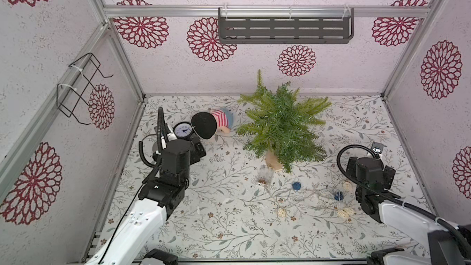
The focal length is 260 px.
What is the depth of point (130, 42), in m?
1.061
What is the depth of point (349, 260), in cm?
80.4
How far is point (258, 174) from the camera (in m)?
0.974
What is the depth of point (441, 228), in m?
0.480
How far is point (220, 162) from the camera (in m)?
1.013
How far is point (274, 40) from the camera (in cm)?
95.0
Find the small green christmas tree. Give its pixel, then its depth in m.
(283, 124), 0.758 m
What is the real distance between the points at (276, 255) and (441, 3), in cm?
102.0
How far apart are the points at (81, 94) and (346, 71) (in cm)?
104.6
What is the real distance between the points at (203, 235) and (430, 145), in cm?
89.6
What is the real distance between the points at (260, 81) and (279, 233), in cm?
49.4
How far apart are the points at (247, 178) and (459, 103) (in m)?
0.763
